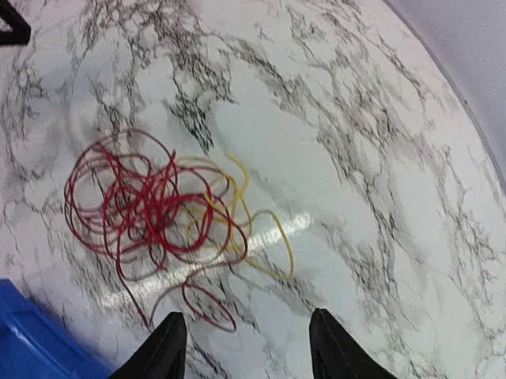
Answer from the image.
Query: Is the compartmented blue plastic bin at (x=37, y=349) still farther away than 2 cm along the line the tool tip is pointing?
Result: no
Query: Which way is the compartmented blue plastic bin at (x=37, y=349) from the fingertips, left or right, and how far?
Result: left: 15.8 cm
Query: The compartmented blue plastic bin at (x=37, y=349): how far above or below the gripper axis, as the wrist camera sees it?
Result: down: 8.2 cm
